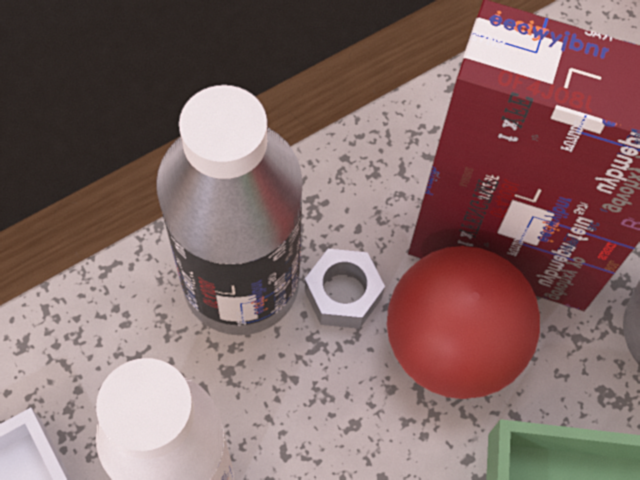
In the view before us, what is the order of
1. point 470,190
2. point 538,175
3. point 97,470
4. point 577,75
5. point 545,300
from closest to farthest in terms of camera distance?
point 577,75 < point 538,175 < point 470,190 < point 97,470 < point 545,300

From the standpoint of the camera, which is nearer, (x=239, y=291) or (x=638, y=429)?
(x=239, y=291)

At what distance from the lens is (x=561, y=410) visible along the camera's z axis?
0.479m

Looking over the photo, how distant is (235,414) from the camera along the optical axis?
1.555 feet

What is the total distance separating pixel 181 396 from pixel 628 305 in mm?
245

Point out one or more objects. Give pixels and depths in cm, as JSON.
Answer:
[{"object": "ball", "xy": [463, 322], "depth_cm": 42.6}, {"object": "nut", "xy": [349, 267], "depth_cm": 49.3}]

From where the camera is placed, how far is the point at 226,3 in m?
1.040

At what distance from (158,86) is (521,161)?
2.471ft

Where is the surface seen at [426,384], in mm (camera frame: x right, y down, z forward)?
(46, 62, 447)

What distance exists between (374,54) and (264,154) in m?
0.908

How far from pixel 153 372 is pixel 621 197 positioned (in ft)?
0.610

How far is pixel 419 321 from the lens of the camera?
43.4 centimetres

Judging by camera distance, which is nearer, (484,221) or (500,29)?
(500,29)

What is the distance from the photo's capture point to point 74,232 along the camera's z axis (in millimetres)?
1158

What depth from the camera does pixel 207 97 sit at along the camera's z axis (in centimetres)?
36.5

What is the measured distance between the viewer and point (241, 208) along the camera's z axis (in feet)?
1.250

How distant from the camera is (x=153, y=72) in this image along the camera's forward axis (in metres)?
1.067

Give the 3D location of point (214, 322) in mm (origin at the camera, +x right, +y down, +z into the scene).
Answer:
(-48, 38, 478)
